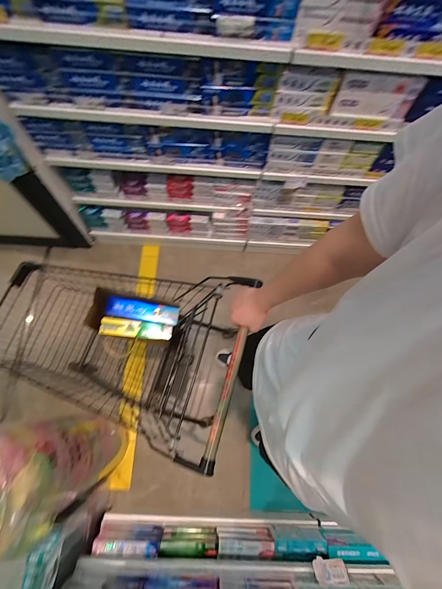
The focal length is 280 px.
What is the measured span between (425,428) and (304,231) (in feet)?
4.663

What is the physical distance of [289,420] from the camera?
1.385 ft

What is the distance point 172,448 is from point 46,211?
129.2 centimetres

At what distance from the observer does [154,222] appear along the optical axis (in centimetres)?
149.8

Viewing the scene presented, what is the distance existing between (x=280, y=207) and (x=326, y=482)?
1.257 meters

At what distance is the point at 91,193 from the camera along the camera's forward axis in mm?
1371

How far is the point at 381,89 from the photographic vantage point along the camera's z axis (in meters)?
0.913

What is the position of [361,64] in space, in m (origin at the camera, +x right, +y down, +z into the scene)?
(0.423, -0.694, 0.845)

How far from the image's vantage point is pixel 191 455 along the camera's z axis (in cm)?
125.8

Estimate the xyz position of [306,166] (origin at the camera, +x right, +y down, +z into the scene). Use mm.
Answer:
(358, -534, 1166)

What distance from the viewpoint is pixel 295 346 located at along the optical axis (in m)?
0.534

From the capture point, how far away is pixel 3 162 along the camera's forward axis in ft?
3.344

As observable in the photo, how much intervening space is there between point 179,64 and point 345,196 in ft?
2.992

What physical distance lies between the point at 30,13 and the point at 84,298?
86.5cm

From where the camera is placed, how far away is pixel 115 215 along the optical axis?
1.495 meters

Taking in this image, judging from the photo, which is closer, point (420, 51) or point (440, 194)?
point (440, 194)

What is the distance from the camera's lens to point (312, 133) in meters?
1.021

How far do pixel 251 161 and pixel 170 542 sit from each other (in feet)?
4.841

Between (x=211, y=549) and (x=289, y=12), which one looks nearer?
(x=289, y=12)

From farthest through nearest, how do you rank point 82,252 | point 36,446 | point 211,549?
1. point 82,252
2. point 211,549
3. point 36,446

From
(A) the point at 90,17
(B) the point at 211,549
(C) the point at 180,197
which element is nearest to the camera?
(A) the point at 90,17

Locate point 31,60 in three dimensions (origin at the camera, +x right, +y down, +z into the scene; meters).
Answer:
(-0.581, -0.716, 0.856)
